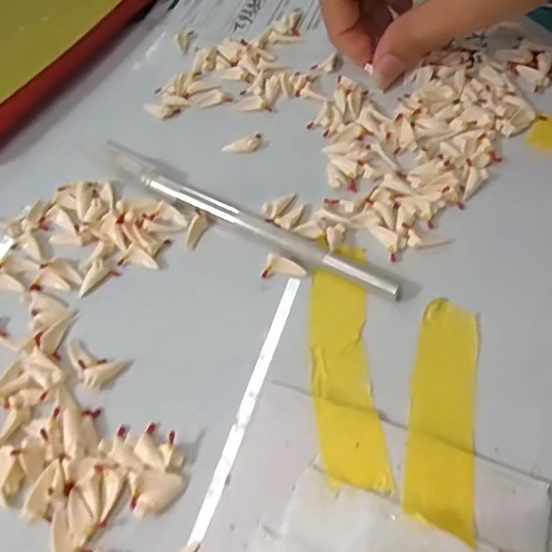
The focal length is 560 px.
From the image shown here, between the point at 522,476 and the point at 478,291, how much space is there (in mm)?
67

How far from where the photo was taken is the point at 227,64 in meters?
0.277

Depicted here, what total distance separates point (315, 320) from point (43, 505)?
0.106m

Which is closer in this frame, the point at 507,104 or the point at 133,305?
the point at 133,305

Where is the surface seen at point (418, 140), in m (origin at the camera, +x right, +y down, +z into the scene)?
(0.062, -0.059, 0.245)

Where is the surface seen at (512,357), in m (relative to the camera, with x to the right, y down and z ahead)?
(0.081, 0.028, 0.196)

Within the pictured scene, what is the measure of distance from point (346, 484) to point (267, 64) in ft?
0.663

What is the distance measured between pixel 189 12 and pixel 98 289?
0.591 ft

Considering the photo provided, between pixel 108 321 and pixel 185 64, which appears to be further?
pixel 185 64

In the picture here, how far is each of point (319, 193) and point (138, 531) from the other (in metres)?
0.142

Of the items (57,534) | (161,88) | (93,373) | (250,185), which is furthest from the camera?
(161,88)

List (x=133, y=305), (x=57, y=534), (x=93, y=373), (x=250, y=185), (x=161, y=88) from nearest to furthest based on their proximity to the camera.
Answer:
1. (x=57, y=534)
2. (x=93, y=373)
3. (x=133, y=305)
4. (x=250, y=185)
5. (x=161, y=88)

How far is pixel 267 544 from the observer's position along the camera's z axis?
16.1 cm

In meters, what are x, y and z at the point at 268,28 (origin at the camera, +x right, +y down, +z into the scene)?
(-0.004, -0.132, 0.292)

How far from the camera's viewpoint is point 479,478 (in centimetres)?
17.0

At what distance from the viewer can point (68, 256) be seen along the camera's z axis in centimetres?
22.3

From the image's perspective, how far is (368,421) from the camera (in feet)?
0.594

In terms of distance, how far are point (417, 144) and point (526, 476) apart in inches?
5.44

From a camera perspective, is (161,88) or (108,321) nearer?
(108,321)

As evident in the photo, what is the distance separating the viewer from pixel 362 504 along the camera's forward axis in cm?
16.5

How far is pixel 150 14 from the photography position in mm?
309

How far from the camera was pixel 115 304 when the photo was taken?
0.211 m

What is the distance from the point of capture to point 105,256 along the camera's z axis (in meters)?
0.219
